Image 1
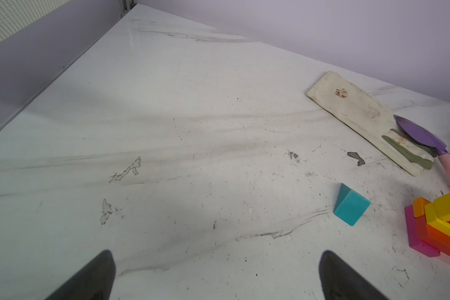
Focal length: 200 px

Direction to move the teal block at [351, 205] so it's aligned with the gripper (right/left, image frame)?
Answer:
Left
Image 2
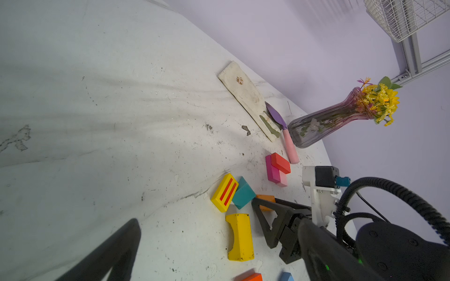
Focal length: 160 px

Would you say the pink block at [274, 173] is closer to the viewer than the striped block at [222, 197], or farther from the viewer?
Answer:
Farther
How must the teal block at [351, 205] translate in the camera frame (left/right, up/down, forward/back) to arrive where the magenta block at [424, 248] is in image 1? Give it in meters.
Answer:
Right by 0.092 meters; down by 0.051 meters; back by 0.010 meters
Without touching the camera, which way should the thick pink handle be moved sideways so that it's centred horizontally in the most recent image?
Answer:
Left
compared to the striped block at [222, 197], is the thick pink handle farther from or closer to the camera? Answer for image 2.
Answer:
Farther
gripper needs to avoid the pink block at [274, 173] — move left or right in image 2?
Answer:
Left
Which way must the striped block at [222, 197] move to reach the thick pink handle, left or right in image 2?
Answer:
Right
